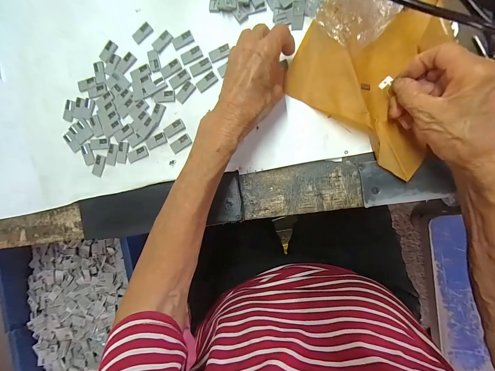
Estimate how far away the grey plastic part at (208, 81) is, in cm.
29.4
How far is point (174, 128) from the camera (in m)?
0.297
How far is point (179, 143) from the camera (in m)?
0.296
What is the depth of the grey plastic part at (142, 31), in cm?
30.7
